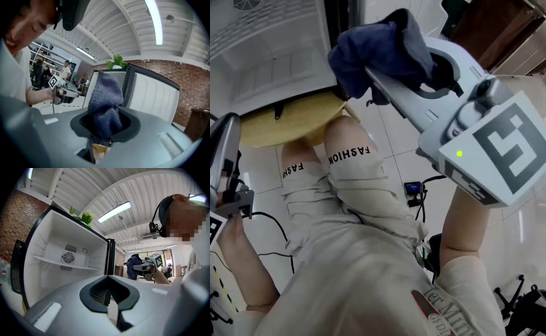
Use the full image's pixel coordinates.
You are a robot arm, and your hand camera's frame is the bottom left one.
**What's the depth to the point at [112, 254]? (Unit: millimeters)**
325 mm

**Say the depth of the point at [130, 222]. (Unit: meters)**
1.873 m

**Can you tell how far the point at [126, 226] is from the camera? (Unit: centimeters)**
211.4 cm

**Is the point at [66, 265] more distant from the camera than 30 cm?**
no

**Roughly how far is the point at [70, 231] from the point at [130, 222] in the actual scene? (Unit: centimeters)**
236.8 cm

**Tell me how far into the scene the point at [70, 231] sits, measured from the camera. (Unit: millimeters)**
244 mm

